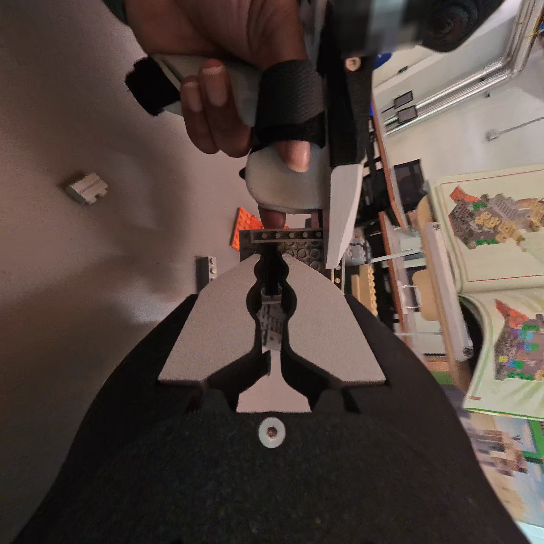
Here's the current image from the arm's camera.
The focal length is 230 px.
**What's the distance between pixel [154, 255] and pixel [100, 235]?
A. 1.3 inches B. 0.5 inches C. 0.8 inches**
A.

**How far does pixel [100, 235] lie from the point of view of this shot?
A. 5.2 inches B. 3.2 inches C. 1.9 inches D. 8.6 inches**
A.

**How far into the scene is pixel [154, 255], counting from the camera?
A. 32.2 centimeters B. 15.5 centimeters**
B.

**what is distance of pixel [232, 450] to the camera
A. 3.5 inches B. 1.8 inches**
B.

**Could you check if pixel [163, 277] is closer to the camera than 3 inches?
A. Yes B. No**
B.

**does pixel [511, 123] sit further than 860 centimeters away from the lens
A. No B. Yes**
A.

